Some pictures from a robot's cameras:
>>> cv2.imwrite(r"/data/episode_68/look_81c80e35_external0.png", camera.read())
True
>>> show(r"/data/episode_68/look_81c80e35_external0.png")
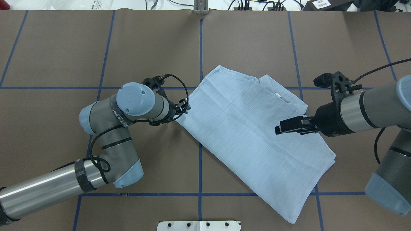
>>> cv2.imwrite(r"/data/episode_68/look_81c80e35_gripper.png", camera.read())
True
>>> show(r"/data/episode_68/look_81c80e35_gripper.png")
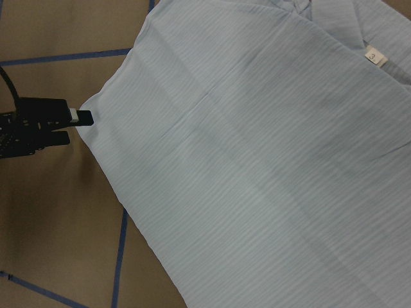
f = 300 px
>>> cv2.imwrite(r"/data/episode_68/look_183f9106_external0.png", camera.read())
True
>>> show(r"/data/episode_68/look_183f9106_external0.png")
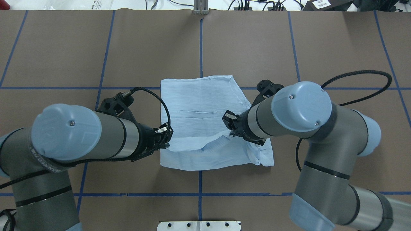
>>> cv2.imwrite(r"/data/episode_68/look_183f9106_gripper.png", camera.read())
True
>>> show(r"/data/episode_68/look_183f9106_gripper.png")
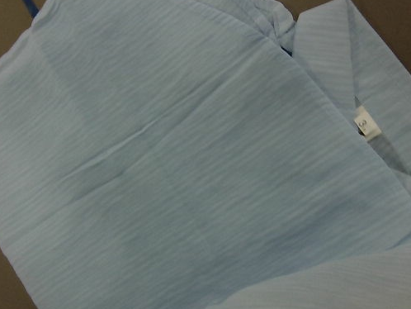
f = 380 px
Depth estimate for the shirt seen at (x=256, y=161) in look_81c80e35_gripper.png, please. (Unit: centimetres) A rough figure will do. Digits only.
35
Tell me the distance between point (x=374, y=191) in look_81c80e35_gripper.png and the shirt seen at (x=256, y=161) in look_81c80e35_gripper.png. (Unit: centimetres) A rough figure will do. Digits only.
13
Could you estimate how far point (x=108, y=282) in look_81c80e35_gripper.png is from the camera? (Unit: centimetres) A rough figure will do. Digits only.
42
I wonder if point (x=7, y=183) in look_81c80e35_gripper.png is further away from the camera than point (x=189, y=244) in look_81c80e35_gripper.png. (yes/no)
Yes.
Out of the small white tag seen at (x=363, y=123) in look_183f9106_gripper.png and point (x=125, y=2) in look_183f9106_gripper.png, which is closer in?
small white tag seen at (x=363, y=123) in look_183f9106_gripper.png
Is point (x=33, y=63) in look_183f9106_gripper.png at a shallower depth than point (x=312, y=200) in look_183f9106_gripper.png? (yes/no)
No.
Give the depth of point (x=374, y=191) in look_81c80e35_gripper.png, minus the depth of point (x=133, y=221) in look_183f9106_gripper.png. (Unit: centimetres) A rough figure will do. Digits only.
-5
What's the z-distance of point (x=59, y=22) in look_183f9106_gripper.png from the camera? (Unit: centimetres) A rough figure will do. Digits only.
36
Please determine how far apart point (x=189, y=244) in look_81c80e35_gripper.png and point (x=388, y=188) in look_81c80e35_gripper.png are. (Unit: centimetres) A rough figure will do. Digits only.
23
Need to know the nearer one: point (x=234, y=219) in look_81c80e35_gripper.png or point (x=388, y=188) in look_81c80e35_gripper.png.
point (x=388, y=188) in look_81c80e35_gripper.png
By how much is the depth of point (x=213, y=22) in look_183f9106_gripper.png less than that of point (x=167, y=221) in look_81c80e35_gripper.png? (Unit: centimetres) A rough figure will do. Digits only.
7
